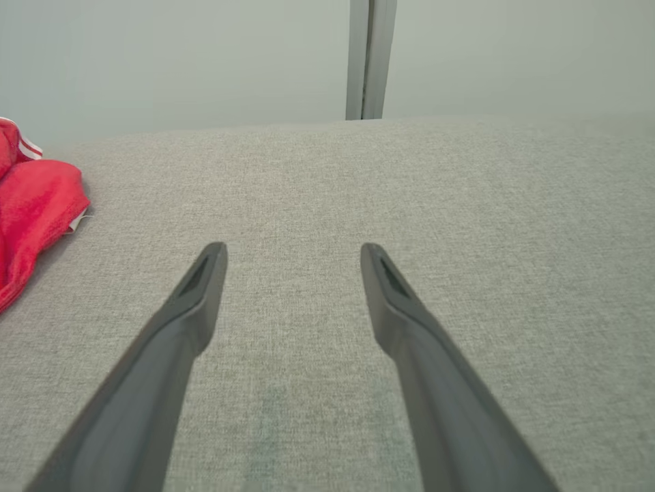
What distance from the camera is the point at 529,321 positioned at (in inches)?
7.17

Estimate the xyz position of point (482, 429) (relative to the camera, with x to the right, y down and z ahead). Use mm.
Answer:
(26, 31, 59)

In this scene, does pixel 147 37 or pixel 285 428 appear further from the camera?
pixel 147 37

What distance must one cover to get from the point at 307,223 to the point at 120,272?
0.413 feet

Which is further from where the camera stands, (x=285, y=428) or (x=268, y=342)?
(x=268, y=342)

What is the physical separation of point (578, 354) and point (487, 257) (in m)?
0.07

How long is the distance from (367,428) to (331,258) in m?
0.10

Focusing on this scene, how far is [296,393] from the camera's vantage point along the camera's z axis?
15.2 cm

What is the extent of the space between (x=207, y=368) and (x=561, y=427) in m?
0.16

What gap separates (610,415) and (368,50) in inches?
24.76

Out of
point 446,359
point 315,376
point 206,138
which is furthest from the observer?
point 206,138

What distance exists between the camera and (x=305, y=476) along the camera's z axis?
5.18 inches

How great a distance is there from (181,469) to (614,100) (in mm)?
974

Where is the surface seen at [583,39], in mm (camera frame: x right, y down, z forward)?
(475, -384, 643)

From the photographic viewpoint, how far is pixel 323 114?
66.5 centimetres

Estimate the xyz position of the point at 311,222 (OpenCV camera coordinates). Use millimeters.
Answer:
(-11, -16, 232)

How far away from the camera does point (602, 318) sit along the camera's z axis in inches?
7.29

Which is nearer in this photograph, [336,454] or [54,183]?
[336,454]

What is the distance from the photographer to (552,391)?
6.24 inches

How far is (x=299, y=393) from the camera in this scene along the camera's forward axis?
0.498 feet

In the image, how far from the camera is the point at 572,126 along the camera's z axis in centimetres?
36.9

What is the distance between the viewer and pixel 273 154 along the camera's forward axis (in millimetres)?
309

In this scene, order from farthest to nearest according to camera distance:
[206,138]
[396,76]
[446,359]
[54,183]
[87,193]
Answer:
[396,76]
[206,138]
[87,193]
[54,183]
[446,359]
